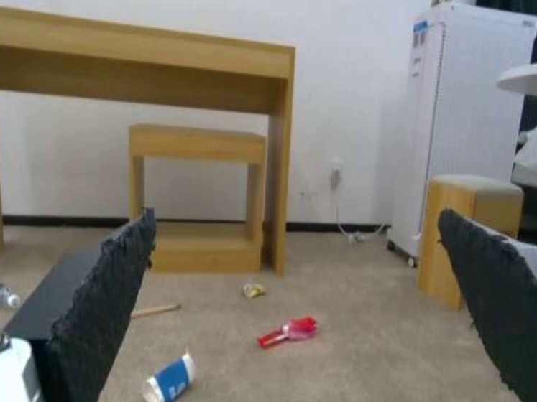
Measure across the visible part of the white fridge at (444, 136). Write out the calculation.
True size ≈ 60.4 cm
Opposite edges: (402, 129), (515, 148)
Size in the image = √((515 - 402)² + (148 - 129)²) = 115 px
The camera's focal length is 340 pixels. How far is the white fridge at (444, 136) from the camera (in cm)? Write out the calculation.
Depth = focal length · true size / size in the image = 340 · 60.4 / 115 = 178.6 cm
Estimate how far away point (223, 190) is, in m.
2.149
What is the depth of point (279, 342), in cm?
115.7
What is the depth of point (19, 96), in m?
1.873
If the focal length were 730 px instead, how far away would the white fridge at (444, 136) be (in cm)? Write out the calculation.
Depth = focal length · true size / size in the image = 730 · 60.4 / 115 = 383.4 cm
